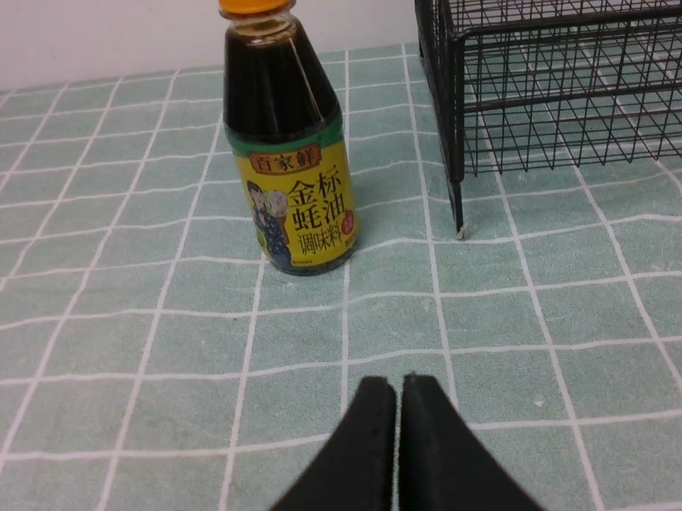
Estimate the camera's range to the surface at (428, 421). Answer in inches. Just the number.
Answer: 3.7
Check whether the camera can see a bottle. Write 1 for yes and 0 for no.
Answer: 1
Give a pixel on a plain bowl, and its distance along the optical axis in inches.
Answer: Plain bowl not found
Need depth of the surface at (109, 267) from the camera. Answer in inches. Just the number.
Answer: 14.4
